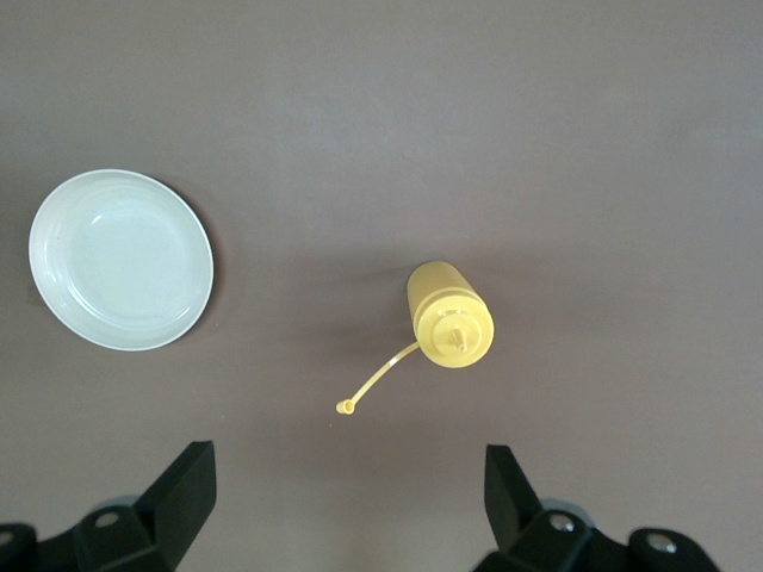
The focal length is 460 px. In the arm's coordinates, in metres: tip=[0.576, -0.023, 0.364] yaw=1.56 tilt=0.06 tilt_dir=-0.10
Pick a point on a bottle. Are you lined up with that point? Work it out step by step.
Bottle: at (450, 315)
Where the gripper would land: (373, 282)
Error right in the image: about 0.062 m
Error up in the image: about 0.003 m
Image right, in the arm's axes = (cos(yaw), sin(yaw)) = (cos(1.56), sin(1.56)) = (0.011, 1.000)
Image up, in the arm's axes = (-sin(yaw), cos(yaw)) = (-1.000, 0.011)
Move = error right * image right + error up * image up = 0.062 * (0.011, 1.000) + 0.003 * (-1.000, 0.011) = (-0.002, 0.062) m
Goal = tip + move = (0.576, -0.023) + (-0.002, 0.062) = (0.574, 0.039) m
Distance to move = sqrt((-0.002)^2 + 0.062^2) = 0.062 m
Lined up (within 0.02 m)? 0.062 >= 0.02, so no
